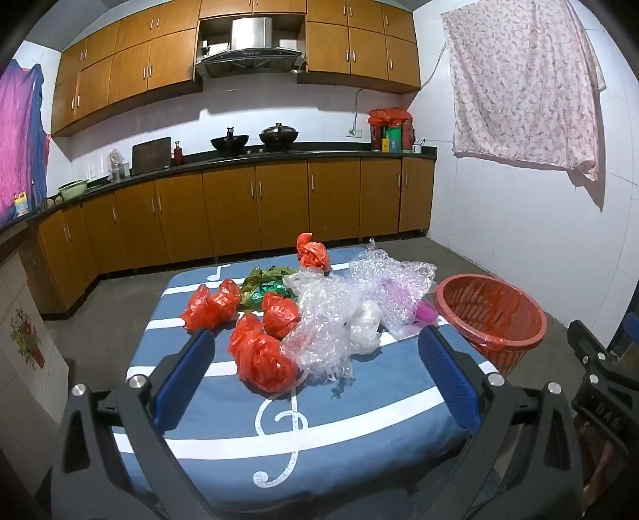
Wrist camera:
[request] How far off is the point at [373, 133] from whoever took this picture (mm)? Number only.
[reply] 2152
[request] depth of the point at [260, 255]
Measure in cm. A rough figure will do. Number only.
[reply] 191
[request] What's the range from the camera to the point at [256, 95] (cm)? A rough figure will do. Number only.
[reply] 182
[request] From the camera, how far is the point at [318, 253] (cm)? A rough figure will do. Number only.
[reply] 56
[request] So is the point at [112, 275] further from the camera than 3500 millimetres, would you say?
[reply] nope
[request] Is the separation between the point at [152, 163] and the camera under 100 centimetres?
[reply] nope
